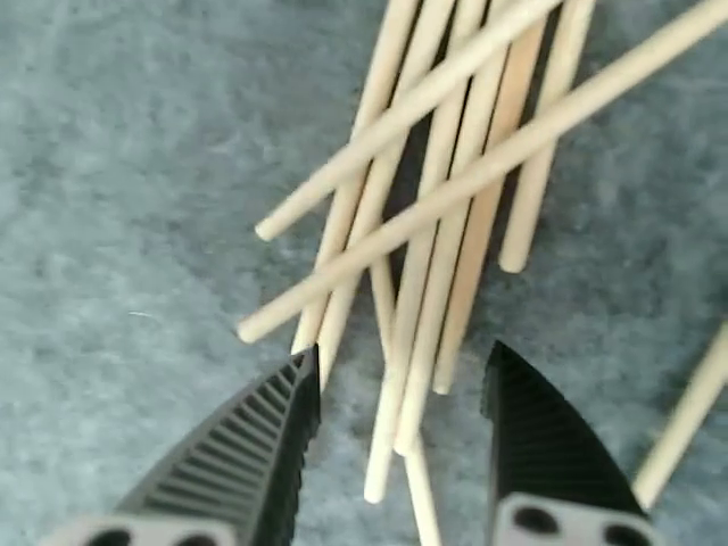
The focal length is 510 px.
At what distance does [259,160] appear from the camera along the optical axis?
0.132m

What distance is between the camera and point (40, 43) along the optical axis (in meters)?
0.140

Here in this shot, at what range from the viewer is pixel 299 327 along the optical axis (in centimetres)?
13.7

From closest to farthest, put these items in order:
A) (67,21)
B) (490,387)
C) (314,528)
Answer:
(490,387) < (67,21) < (314,528)

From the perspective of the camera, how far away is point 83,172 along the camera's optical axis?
14.6 centimetres

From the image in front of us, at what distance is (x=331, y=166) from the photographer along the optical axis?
0.393 ft

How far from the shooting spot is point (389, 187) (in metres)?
0.122

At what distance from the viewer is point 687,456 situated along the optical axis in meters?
0.125

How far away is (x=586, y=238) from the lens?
11.8cm

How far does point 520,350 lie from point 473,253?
0.093ft

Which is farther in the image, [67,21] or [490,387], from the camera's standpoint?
[67,21]

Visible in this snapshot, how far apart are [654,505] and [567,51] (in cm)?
11.1

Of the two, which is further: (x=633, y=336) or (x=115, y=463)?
(x=115, y=463)

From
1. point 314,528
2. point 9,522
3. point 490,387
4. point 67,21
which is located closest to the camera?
point 490,387

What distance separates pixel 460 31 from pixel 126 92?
0.088 metres

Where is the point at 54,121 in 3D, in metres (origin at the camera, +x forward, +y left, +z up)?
(0.144, 0.086, 0.043)

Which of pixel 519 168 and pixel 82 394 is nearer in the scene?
pixel 519 168

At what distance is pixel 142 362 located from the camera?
0.157m

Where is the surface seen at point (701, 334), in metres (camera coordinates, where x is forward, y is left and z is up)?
(0.117, -0.077, -0.014)

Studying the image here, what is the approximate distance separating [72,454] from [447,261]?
0.145 m

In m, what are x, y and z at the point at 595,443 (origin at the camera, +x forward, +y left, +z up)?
(0.089, -0.040, -0.029)

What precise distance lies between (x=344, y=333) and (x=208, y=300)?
4.1 centimetres

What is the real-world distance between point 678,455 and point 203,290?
5.07 inches
